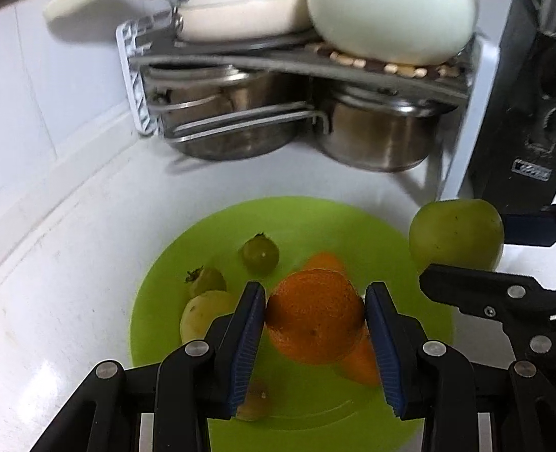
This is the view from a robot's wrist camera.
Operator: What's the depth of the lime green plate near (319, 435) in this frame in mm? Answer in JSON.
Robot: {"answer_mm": 147}
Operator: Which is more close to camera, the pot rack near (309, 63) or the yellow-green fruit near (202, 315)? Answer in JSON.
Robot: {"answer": "yellow-green fruit"}
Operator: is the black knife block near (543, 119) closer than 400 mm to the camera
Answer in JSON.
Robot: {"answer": true}
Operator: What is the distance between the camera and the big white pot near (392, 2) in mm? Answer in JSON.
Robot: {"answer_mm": 169}
